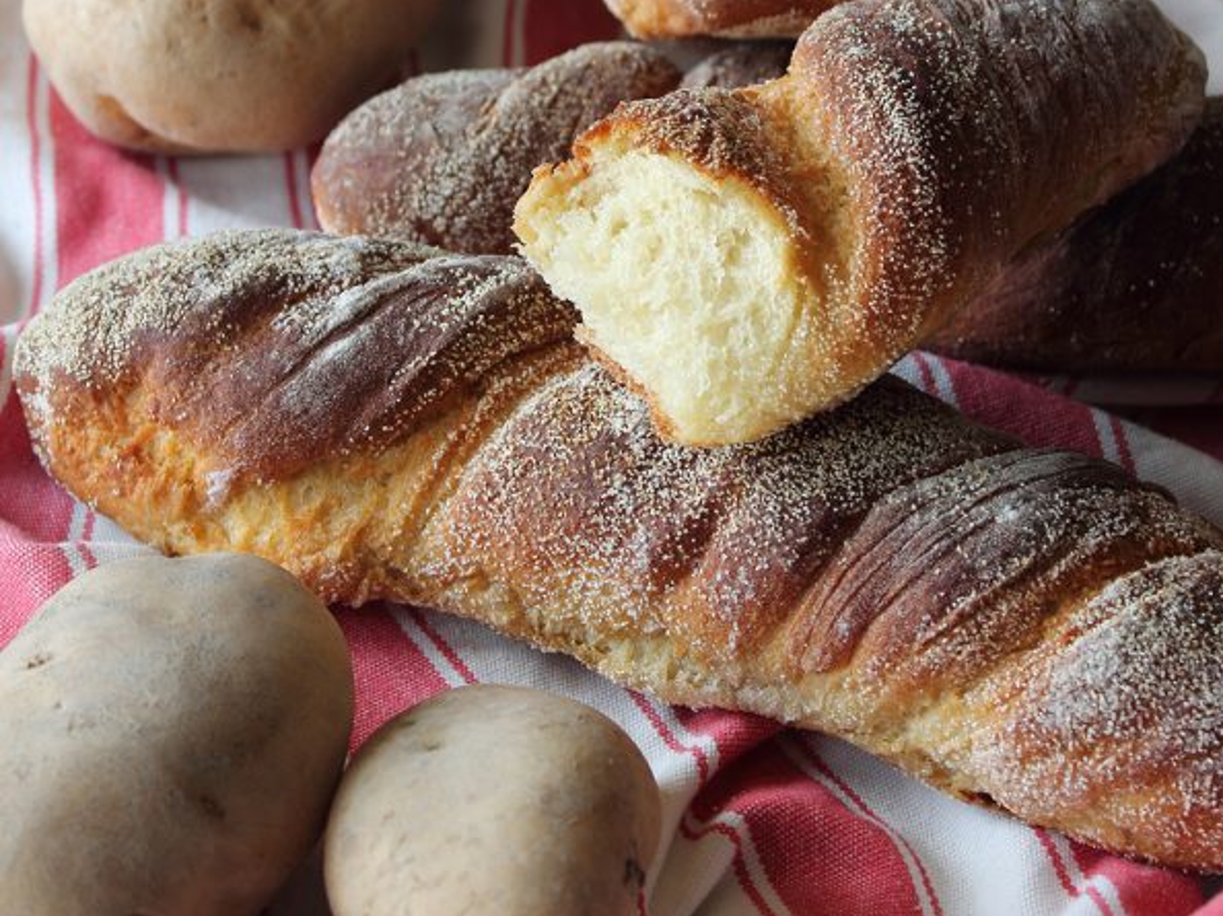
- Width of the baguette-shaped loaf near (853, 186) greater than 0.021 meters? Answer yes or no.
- yes
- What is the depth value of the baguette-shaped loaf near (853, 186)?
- Somewhere near 0.616 meters.
